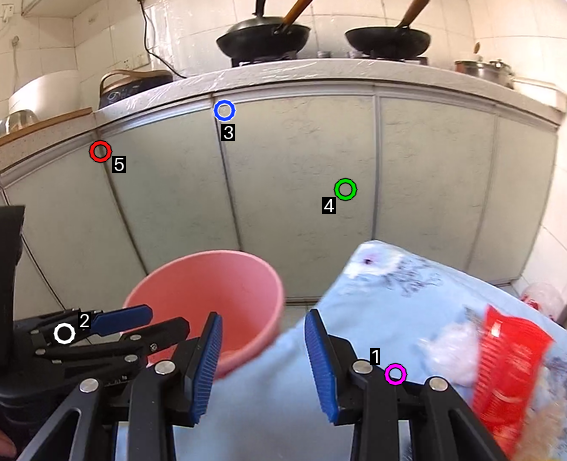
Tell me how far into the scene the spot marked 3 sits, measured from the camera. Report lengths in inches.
23.2
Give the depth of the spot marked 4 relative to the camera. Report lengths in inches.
26.9
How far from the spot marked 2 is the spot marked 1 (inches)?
11.5
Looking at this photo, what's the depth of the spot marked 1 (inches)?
8.4
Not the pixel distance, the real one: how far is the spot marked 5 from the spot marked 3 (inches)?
16.1
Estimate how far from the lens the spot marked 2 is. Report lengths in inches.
5.1
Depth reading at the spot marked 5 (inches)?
24.7
